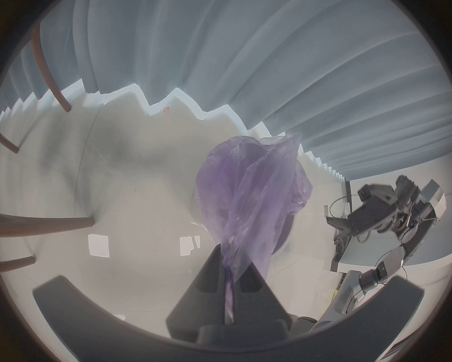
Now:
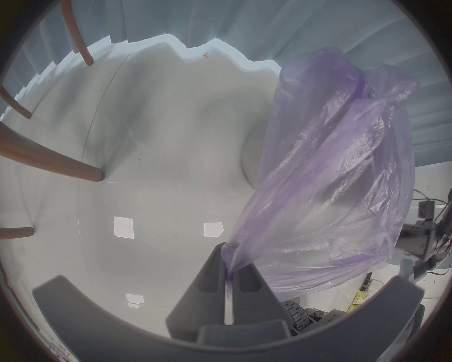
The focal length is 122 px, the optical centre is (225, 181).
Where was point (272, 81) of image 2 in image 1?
[223, 128]
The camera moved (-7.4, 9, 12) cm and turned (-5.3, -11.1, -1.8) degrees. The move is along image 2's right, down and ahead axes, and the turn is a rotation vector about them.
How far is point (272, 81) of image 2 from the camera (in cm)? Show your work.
In image 1: (223, 128)
Lens distortion: too large to triangulate
Estimated depth ≈ 34.4 cm
